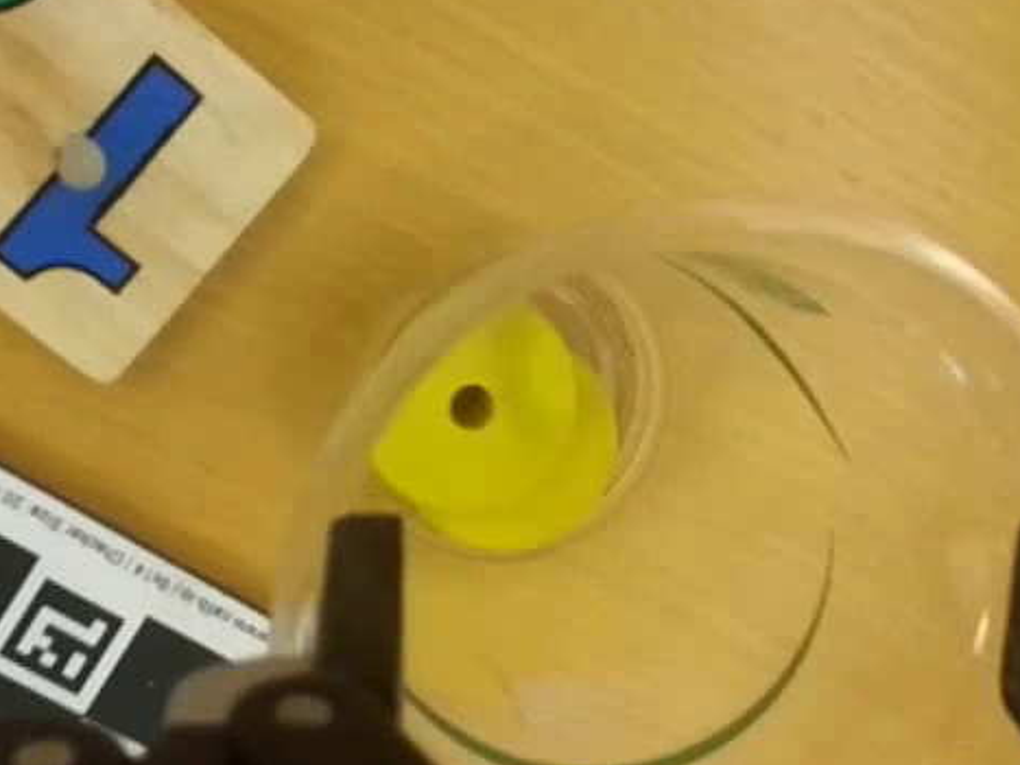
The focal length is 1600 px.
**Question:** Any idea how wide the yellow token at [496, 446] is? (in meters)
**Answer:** 0.039 m

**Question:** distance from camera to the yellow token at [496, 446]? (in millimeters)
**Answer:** 269 mm

